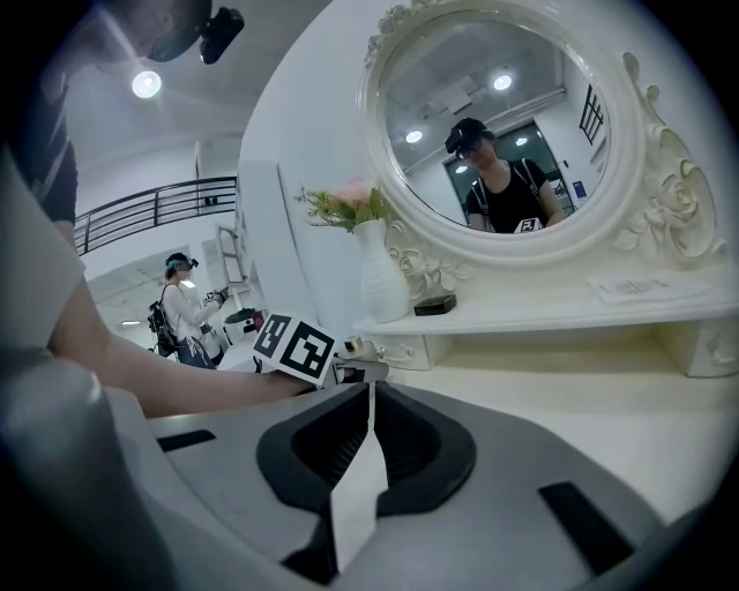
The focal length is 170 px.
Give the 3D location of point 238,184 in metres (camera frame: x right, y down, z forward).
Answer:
(-0.803, -0.680, 0.801)

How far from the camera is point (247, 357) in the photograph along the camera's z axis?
2.626 ft

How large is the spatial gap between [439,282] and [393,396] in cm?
29.9

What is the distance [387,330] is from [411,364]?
75mm

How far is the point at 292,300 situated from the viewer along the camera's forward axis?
2.990 feet

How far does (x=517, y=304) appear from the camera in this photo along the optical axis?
22.1 cm

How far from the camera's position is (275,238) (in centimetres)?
87.9

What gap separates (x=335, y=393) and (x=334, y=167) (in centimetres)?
68.8

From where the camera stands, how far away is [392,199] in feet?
1.122

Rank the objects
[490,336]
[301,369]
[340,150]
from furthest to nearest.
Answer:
1. [340,150]
2. [490,336]
3. [301,369]

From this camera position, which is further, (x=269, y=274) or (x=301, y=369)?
(x=269, y=274)

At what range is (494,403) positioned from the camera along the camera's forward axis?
16.6 cm

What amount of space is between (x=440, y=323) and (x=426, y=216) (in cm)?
20.1

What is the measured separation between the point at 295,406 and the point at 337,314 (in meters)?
0.742

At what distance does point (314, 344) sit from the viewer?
7.70 inches

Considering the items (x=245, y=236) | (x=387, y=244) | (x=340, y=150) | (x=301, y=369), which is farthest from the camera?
(x=245, y=236)

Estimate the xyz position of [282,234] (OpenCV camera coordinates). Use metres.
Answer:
(-0.503, -0.349, 0.903)

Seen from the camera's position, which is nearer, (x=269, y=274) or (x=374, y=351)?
(x=374, y=351)

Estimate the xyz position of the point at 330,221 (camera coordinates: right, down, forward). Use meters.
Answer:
(-0.087, -0.164, 0.358)

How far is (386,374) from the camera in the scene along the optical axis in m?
0.275

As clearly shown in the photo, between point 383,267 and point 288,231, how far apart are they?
84.9cm

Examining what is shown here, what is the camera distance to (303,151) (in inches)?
25.74
